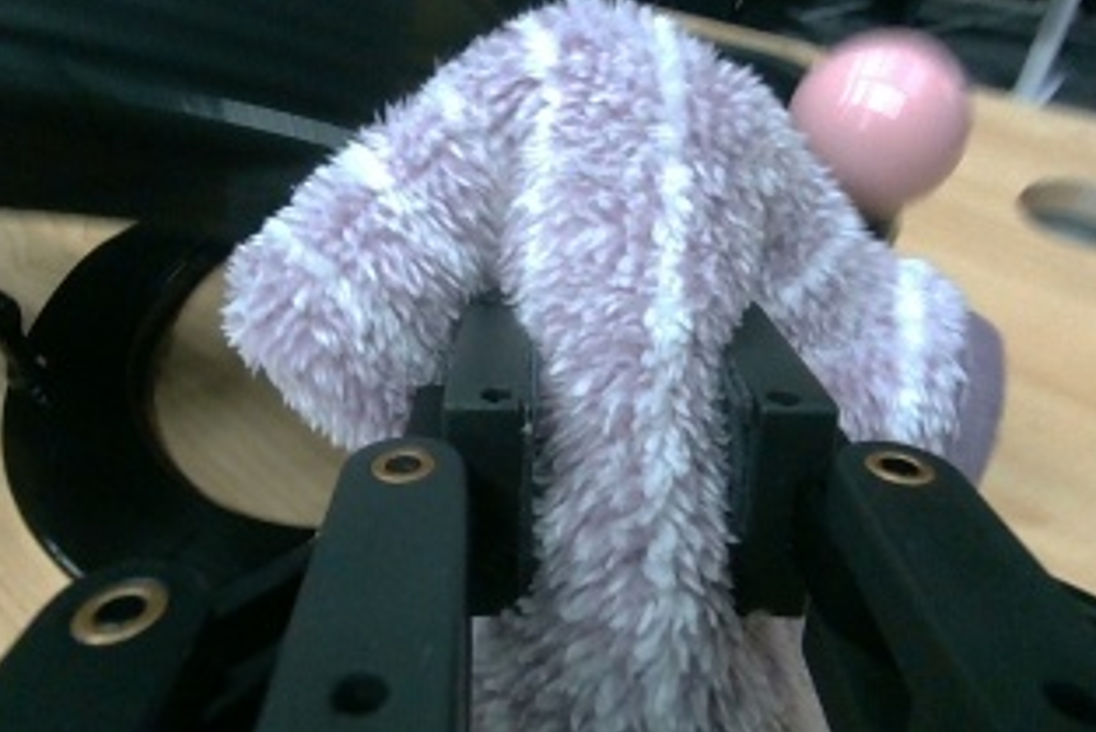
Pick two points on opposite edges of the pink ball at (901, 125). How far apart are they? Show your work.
Physical size ≈ 3.2 cm
Edge pixels: (837, 45), (944, 179)
Size in the image = √((944 - 837)² + (179 - 45)²) = 171 px
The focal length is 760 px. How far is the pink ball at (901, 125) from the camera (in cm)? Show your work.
Distance from the camera = focal length × physical size / size in the image = 760 × 3.2 / 171 = 14.2 cm
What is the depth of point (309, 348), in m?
0.091
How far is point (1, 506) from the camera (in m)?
0.248
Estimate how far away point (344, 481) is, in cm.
6.9
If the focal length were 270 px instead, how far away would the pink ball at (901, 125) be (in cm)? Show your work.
Distance from the camera = focal length × physical size / size in the image = 270 × 3.2 / 171 = 5.1 cm
